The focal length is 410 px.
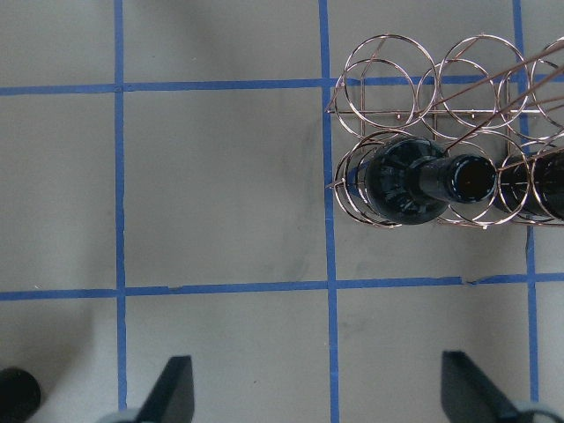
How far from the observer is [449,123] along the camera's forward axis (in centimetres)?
48.3

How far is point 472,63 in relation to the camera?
0.482 meters

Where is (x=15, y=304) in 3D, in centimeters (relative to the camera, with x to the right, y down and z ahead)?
(-31.3, 11.0, 46.6)

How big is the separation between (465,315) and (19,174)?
1.788 ft

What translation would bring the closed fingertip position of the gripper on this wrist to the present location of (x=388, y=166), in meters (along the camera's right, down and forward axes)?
(0.066, -0.093, 0.150)

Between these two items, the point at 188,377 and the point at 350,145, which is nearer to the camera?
the point at 188,377

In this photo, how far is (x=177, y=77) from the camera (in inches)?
18.74

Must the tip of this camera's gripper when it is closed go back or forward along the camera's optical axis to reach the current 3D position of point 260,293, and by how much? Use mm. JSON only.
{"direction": "forward", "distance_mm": 314}

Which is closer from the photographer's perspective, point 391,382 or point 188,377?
point 188,377

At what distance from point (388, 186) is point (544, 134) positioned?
0.299 metres

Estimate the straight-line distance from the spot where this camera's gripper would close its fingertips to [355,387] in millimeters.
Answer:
354

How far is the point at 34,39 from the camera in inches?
18.61

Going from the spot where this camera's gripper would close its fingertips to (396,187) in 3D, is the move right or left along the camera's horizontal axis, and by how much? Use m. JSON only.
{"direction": "right", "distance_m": 0.071}

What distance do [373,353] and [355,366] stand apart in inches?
0.99

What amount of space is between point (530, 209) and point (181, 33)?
0.427 meters

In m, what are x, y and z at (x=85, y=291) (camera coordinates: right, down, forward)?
(-0.233, 0.095, 0.468)

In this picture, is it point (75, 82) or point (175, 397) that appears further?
point (75, 82)

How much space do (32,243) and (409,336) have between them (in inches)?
17.73

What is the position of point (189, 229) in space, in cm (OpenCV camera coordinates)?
(-11.4, 2.4, 47.3)

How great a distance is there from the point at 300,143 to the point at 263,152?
4.5 centimetres

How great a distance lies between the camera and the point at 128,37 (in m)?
0.475

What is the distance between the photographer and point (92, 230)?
470 millimetres

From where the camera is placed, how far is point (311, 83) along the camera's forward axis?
48.0 cm

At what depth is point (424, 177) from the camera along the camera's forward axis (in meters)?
0.265

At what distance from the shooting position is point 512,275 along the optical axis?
48.1 centimetres
